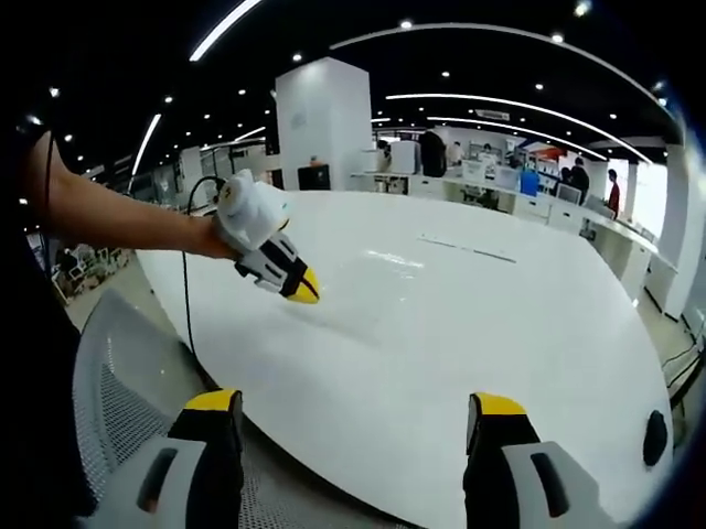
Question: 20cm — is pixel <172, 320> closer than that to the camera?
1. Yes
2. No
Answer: 2. No

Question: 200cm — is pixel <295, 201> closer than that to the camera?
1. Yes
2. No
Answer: 1. Yes

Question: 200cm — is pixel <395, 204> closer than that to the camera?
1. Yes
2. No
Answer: 1. Yes

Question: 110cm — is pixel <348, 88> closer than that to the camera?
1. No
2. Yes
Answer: 1. No

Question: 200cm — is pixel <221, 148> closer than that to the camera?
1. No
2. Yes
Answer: 1. No

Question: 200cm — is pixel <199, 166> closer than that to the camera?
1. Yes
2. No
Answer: 2. No

